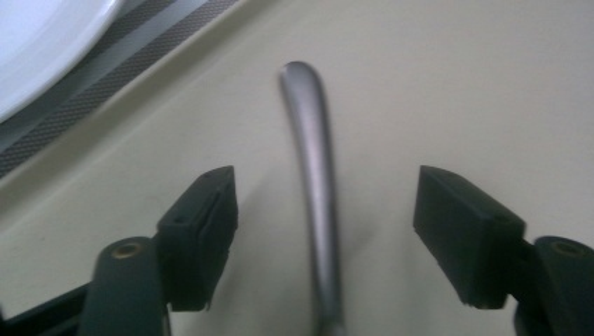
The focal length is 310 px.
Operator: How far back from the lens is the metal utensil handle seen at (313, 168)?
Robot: 13.0 cm.
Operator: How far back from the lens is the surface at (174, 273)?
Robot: 6.6 cm.
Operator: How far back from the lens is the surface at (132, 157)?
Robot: 12.4 cm.
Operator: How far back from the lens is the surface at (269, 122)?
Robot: 13.4 cm.
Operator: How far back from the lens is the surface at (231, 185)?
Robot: 9.0 cm.
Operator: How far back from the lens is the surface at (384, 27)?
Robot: 15.5 cm.
